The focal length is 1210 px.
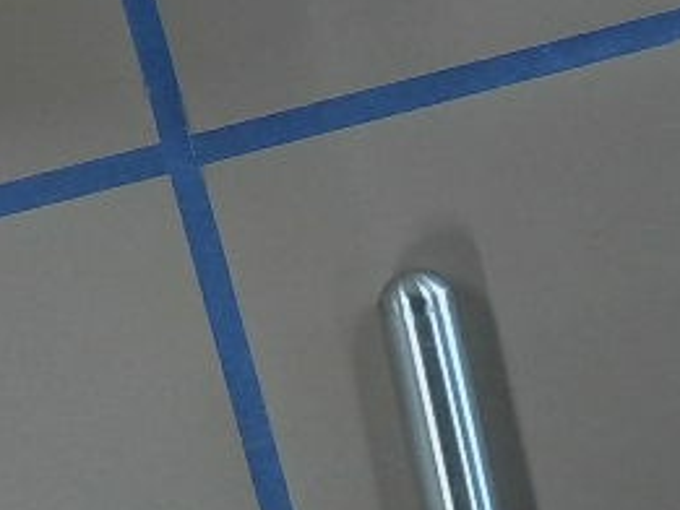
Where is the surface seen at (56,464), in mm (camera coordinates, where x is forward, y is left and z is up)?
(381, 86, -64)

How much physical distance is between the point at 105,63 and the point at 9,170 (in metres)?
0.043

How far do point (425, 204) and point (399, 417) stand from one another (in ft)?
0.217

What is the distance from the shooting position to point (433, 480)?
0.360 metres

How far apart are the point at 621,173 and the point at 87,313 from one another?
17.0cm

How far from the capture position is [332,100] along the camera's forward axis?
37.4cm

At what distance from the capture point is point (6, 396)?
0.380 m

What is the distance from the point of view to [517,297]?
1.233 ft

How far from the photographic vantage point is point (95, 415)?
38.0 centimetres

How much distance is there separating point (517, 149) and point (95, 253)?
13.3 cm

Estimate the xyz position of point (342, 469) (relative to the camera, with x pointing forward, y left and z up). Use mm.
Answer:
(379, -1, -67)

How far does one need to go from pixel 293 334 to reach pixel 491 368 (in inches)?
2.46

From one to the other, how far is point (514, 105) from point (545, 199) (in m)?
0.031

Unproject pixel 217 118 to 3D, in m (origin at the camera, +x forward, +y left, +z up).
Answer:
(0.375, 0.037, 0.042)

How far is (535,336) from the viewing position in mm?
376

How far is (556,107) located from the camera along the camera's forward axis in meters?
0.373

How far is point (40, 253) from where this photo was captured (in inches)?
14.88

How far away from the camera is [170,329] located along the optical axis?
37.8 centimetres
